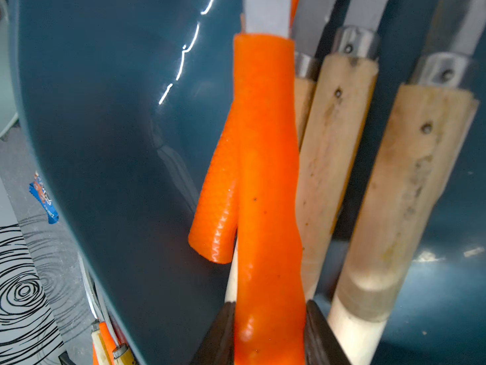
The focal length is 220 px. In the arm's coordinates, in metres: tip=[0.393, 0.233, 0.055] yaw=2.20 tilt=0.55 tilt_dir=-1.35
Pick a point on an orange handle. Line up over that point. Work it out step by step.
Orange handle: pixel (270, 304)
Going straight down, the gripper lands at: (271, 313)
Gap right in the picture ~ 0.006 m
Gap up in the picture ~ 0.015 m
Picture right, in the arm's axes = (cos(yaw), sin(yaw)) = (cos(2.20), sin(2.20)) = (-0.589, 0.808)
Picture up, in the arm's axes = (-sin(yaw), cos(yaw)) = (-0.808, -0.589)
Move = gap right * picture right + gap up * picture up = 0.006 * (-0.589, 0.808) + 0.015 * (-0.808, -0.589) = (-0.016, -0.004) m
Target = tip + move = (0.393, 0.233) + (-0.016, -0.004) = (0.377, 0.229) m
Distance to move = sqrt((-0.016)**2 + (-0.004)**2) = 0.016 m
Lined up before the move (within 0.02 m)? 0.016 < 0.02, so yes
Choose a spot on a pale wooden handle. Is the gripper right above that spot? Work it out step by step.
Pale wooden handle: pixel (303, 85)
Going straight down, the gripper lands at: (271, 313)
Gap right in the picture ~ 0.004 m
Gap up in the picture ~ 0.086 m
Picture right, in the arm's axes = (cos(yaw), sin(yaw)) = (cos(2.20), sin(2.20)) = (-0.589, 0.808)
Picture up, in the arm's axes = (-sin(yaw), cos(yaw)) = (-0.808, -0.589)
Move = gap right * picture right + gap up * picture up = 0.004 * (-0.589, 0.808) + 0.086 * (-0.808, -0.589) = (-0.072, -0.047) m
Target = tip + move = (0.393, 0.233) + (-0.072, -0.047) = (0.321, 0.186) m
Distance to move = sqrt((-0.072)**2 + (-0.047)**2) = 0.086 m
Lined up (within 0.02 m)? 0.086 >= 0.02, so no
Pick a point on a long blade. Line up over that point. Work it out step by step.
Long blade: pixel (466, 4)
Going straight down, the gripper lands at: (271, 313)
Gap right in the picture ~ 0.050 m
Gap up in the picture ~ 0.103 m
Picture right, in the arm's axes = (cos(yaw), sin(yaw)) = (cos(2.20), sin(2.20)) = (-0.589, 0.808)
Picture up, in the arm's axes = (-sin(yaw), cos(yaw)) = (-0.808, -0.589)
Move = gap right * picture right + gap up * picture up = 0.050 * (-0.589, 0.808) + 0.103 * (-0.808, -0.589) = (-0.113, -0.020) m
Target = tip + move = (0.393, 0.233) + (-0.113, -0.020) = (0.280, 0.213) m
Distance to move = sqrt((-0.113)**2 + (-0.020)**2) = 0.115 m
Lined up before the move (within 0.02 m)? 0.115 >= 0.02, so no
